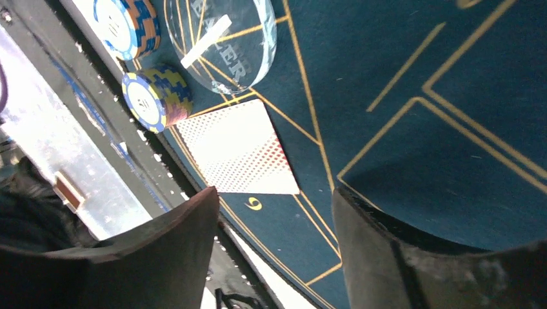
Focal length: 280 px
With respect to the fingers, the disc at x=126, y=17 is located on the left.
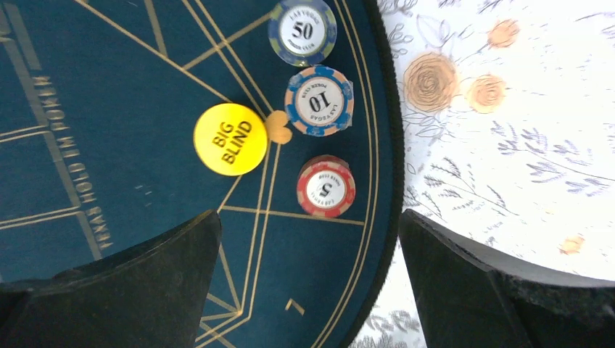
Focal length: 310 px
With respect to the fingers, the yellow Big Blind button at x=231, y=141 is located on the left.
